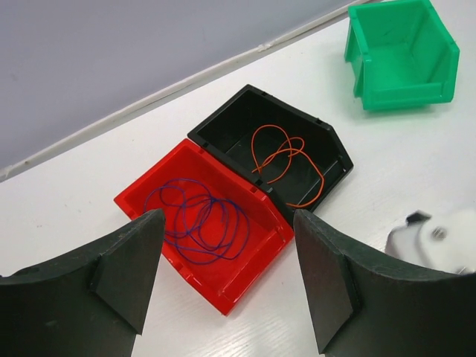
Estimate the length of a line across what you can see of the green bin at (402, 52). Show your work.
Real span ≈ 16.3 cm
Edge pixels: (347, 61), (457, 46)
Span in the image = √((457 - 347)² + (61 - 46)²) = 111 px
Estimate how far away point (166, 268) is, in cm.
37.2
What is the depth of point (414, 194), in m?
0.369
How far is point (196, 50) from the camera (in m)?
0.539
